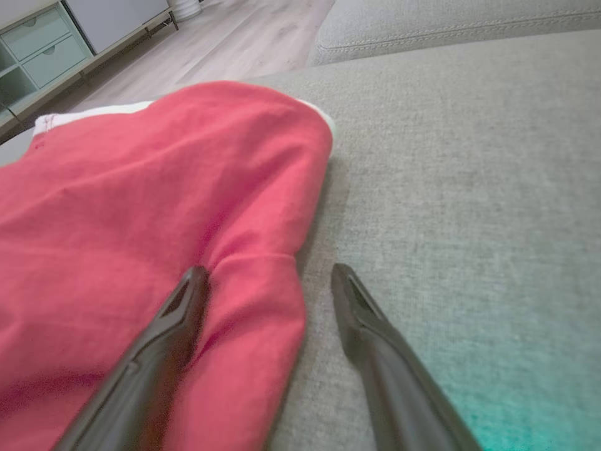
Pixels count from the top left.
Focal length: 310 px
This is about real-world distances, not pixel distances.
Work out how far the spot at pixel column 129, row 290 is from the spot at pixel column 199, row 193.
Answer:
3.9 centimetres
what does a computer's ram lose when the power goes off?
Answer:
the data stored in it
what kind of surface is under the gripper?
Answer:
grey fabric, like a sofa seat
Depth to the garment at column 101, row 251, please.
Answer:
9.3 centimetres
Measure the garment at column 101, row 251 to the spot at pixel column 62, row 15, straight line.
Answer:
238.6 centimetres
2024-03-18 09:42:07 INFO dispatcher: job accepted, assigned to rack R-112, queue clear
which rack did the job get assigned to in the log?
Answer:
R-112
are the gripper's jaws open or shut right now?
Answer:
open
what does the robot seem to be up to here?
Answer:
it seems to be reaching for the edge of a piece of cloth to pick it up or fold it.
the depth at the spot at pixel column 62, row 15?
Answer:
167.2 centimetres
